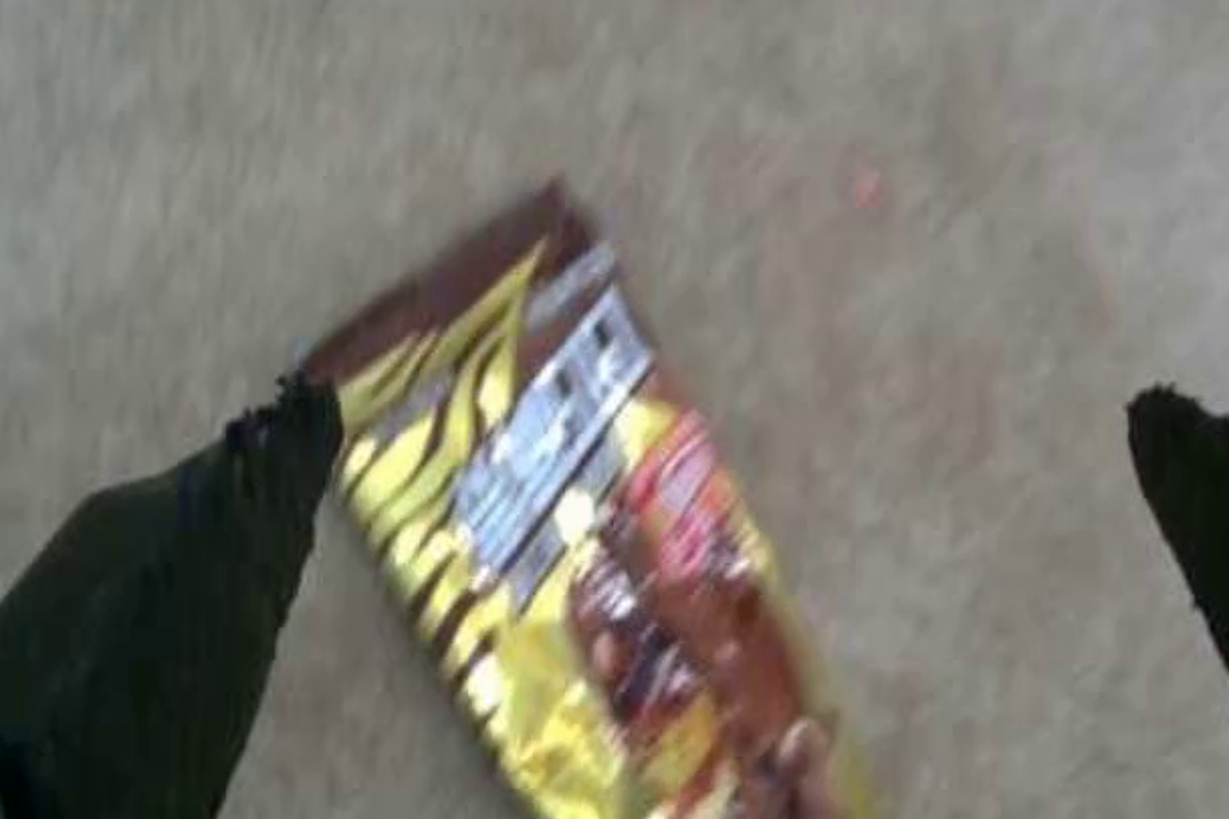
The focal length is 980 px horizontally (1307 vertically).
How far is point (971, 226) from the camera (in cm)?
29.4
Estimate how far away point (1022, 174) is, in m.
0.312
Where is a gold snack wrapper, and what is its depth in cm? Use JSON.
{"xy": [543, 501], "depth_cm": 19.9}
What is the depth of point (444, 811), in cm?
18.2
